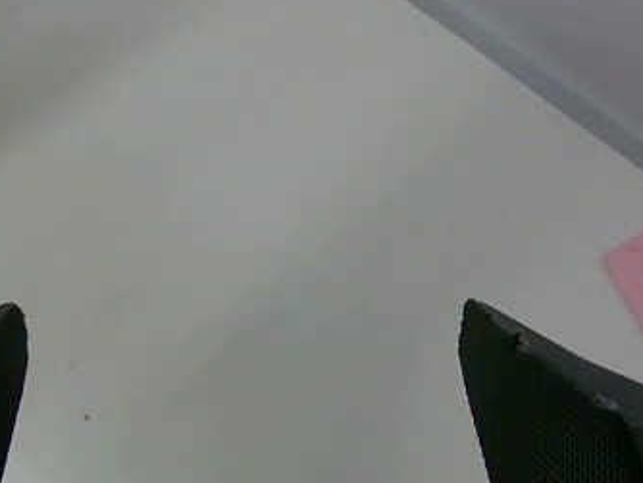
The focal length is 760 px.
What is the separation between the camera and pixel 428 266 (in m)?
0.45

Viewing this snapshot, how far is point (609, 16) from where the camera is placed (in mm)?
487

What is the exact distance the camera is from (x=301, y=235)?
17.53 inches

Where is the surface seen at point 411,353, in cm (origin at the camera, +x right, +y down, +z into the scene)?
(4.8, 6.1, 42.1)

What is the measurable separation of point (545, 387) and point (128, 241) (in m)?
0.35

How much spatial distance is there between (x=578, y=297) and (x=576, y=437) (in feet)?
1.21

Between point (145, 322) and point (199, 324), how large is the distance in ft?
0.10

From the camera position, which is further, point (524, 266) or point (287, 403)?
point (524, 266)

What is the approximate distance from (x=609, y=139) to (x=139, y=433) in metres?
0.36

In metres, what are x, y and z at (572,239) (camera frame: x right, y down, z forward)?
(0.151, -0.001, 0.470)

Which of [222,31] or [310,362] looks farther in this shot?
[222,31]

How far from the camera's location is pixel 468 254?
455 mm

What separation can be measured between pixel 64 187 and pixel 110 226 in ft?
0.13

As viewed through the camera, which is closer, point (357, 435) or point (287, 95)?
point (357, 435)

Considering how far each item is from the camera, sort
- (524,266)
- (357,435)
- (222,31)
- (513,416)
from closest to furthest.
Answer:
(513,416) < (357,435) < (524,266) < (222,31)

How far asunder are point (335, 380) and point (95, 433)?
12.8 cm

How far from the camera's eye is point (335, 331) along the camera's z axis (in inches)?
16.55

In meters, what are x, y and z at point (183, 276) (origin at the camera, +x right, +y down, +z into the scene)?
(-0.078, 0.020, 0.423)

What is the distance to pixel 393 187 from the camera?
18.49 inches

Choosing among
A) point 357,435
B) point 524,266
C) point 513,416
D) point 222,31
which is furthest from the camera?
point 222,31

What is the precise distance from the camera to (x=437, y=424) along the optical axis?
404mm

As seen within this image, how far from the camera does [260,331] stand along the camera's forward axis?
1.358ft

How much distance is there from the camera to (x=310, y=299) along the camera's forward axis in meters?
0.43
